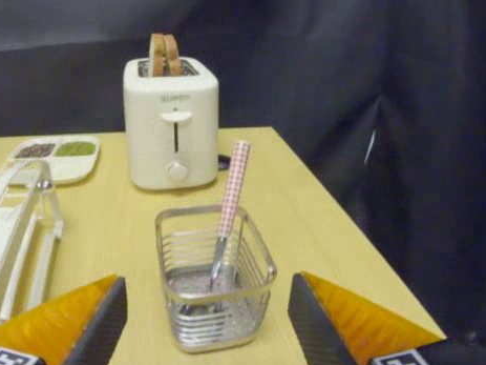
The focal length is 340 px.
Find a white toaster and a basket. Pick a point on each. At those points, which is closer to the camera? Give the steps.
White toaster: at (169, 99), depth ≈ 40.8 cm
Basket: at (226, 330), depth ≈ 23.0 cm
Compare the depths: 23.0 < 40.8
Answer: basket
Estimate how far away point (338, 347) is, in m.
0.083
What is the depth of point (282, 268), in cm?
32.9
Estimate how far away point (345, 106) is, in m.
0.866
